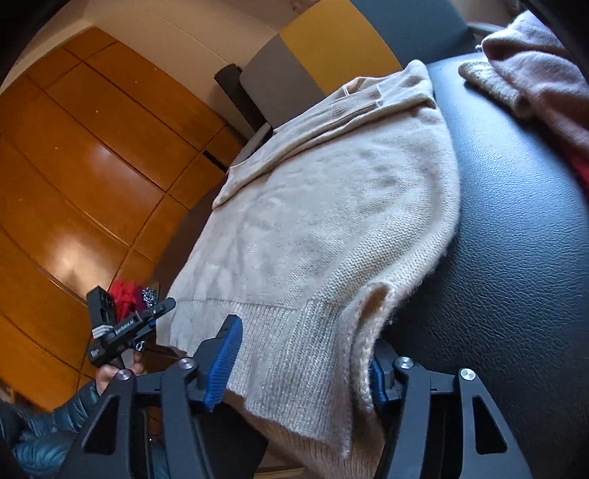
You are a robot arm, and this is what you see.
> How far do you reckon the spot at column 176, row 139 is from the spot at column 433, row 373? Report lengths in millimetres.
1548 mm
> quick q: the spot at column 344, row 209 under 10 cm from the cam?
nope
